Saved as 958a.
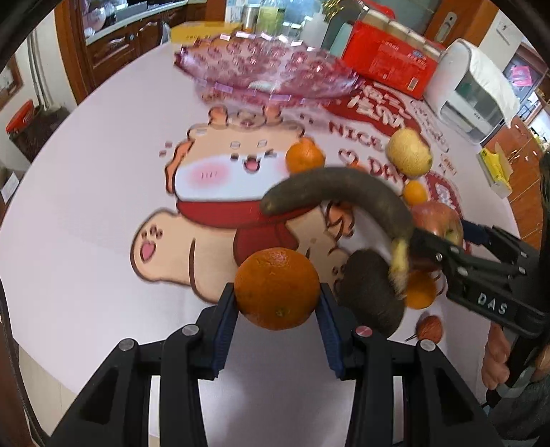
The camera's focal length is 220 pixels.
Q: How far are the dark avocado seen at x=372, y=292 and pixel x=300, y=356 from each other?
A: 77 millimeters
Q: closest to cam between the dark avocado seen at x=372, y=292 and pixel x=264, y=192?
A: the dark avocado seen at x=372, y=292
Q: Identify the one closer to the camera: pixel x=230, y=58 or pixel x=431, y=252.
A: pixel x=431, y=252
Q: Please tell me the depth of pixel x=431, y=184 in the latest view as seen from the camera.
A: 295 millimeters
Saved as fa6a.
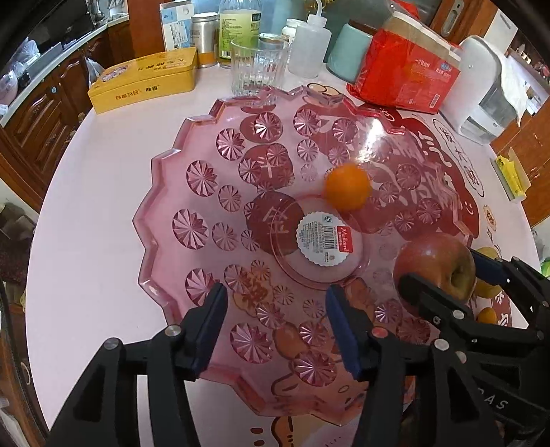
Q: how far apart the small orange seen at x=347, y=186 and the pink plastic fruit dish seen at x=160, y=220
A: 157 millimeters
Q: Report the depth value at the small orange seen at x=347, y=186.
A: 193 millimeters
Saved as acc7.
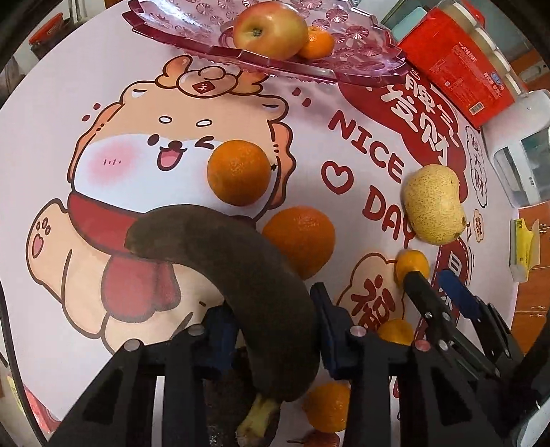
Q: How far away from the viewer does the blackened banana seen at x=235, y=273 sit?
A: 89 millimeters
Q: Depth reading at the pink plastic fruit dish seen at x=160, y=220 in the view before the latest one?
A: 124 millimeters
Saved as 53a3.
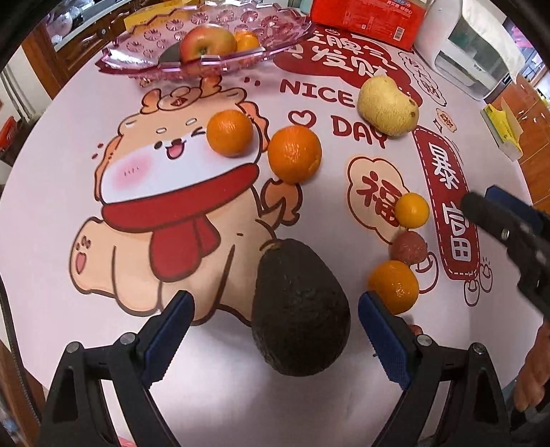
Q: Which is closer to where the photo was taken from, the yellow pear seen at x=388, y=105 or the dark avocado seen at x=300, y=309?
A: the dark avocado
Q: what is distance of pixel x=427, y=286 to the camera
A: 165 millimeters
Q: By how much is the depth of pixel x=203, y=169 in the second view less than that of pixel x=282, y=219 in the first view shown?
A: 45 millimeters
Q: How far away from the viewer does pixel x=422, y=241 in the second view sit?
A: 120 millimeters
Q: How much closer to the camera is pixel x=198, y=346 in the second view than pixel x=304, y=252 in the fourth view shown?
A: 59 millimeters
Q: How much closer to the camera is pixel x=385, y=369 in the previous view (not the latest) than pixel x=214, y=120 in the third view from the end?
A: 114 millimeters
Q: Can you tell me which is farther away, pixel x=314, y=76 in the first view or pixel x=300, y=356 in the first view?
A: pixel x=314, y=76 in the first view
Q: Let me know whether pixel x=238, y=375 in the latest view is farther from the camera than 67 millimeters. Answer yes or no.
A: yes
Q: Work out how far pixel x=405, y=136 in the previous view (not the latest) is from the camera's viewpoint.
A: 215 millimeters
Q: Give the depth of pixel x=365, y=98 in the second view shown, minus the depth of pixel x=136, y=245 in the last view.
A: 179 millimeters
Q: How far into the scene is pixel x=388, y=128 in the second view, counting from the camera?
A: 202 millimeters
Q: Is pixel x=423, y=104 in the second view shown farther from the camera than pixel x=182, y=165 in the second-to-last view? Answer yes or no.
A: yes
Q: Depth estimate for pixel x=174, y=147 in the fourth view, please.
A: 183 millimeters
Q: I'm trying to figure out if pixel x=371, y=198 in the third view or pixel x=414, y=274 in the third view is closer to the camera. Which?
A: pixel x=414, y=274 in the third view
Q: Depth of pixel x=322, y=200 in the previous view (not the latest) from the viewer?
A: 164 millimeters
